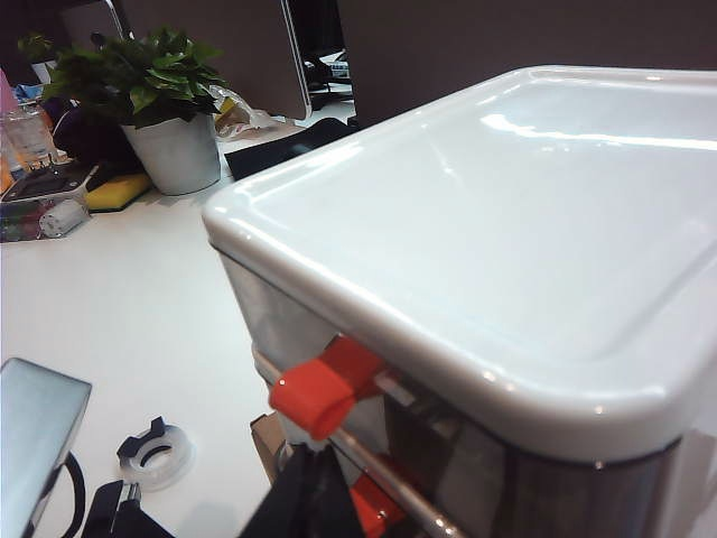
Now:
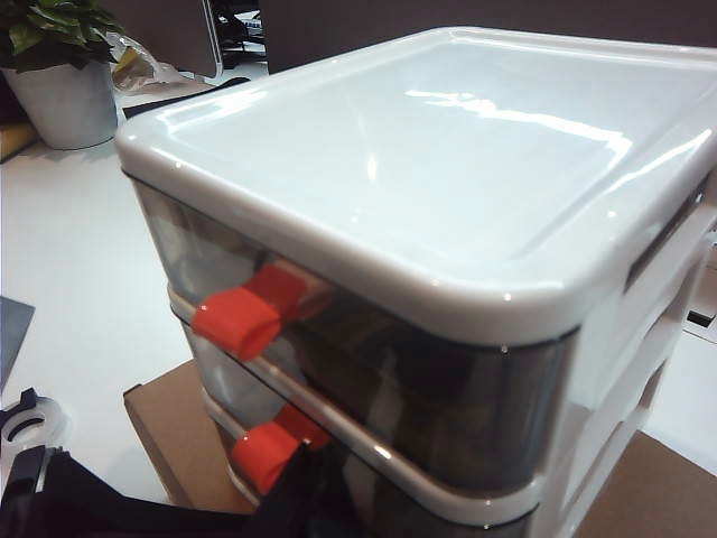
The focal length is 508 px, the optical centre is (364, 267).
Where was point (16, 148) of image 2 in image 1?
[133, 196]
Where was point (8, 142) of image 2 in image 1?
[127, 191]
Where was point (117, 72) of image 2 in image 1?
[217, 121]
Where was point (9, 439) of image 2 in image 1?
[142, 465]
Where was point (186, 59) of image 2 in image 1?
[278, 105]
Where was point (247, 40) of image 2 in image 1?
[332, 82]
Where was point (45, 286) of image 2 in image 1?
[166, 321]
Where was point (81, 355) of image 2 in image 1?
[200, 386]
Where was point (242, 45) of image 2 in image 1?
[328, 86]
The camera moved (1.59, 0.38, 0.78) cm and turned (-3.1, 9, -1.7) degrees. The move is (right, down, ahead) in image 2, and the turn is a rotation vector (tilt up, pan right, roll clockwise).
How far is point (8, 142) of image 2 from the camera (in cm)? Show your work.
In image 1: (127, 191)
Lens distortion: small
Without the rotation = (127, 191) rotated by (3.1, -9, 1.7) degrees = (21, 145)
Parallax in x = 21 - 8 = 13 px
Pixels from centre = 21 - 364 = -343 px
Depth = (focal length × move right - pixels from centre × move ahead) / parallax = (508 × 1.59 - (-343) × 0.78) / 13 = (807.72 - (-267.54)) / 13 = 1075.26 / 13 = 82.7 cm
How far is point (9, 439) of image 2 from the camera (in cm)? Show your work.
In image 1: (142, 465)
Lens distortion: small
Without the rotation = (142, 465) rotated by (3.1, -9, 1.7) degrees = (39, 441)
Parallax in x = 39 - 9 = 30 px
Pixels from centre = 39 - 364 = -325 px
Depth = (focal length × move right - pixels from centre × move ahead) / parallax = (508 × 1.59 - (-325) × 0.78) / 30 = (807.72 - (-253.5)) / 30 = 1061.22 / 30 = 35.4 cm
